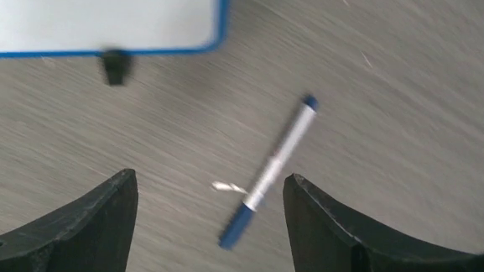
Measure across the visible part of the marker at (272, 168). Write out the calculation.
True size ≈ 14.4 cm
Opposite edges: (224, 248), (315, 99)
Apparent size = √((315 − 224)² + (248 − 99)²) = 175 px
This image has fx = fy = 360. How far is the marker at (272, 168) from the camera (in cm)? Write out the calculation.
Distance from the camera = focal length × true size / apparent size = 360 × 14.4 / 175 = 29.6 cm
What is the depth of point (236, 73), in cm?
27.1
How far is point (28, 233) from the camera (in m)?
0.082
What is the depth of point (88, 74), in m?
0.263
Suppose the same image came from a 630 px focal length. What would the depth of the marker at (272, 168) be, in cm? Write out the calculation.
Distance from the camera = focal length × true size / apparent size = 630 × 14.4 / 175 = 51.8 cm
